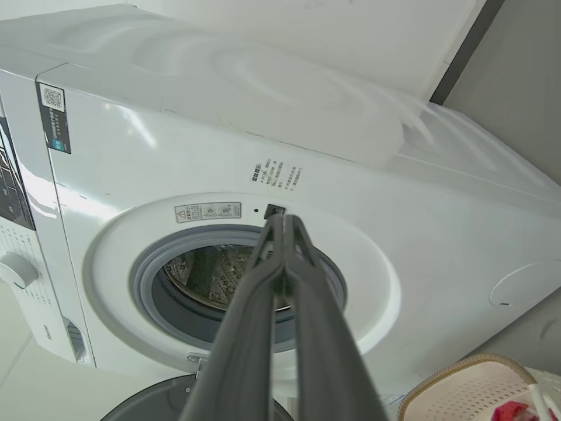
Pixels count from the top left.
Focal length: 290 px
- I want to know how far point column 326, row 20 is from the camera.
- Roughly 28.0 inches from the viewpoint.
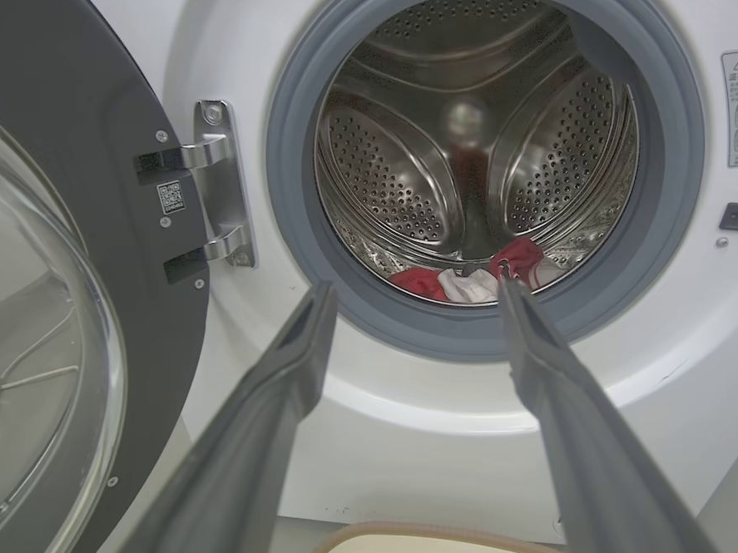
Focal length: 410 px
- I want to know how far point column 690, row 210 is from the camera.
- Roughly 11.3 inches from the viewpoint.
